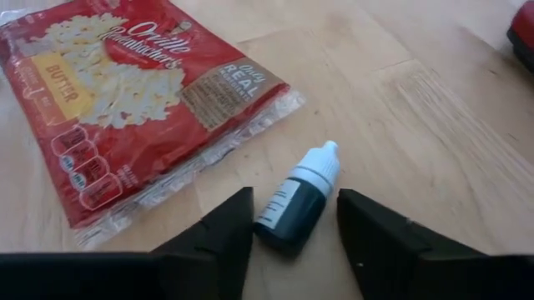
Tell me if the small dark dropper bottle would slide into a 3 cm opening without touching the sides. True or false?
True.
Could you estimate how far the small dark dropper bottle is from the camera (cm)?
9.9 cm.
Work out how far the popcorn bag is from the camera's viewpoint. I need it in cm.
12.6 cm.
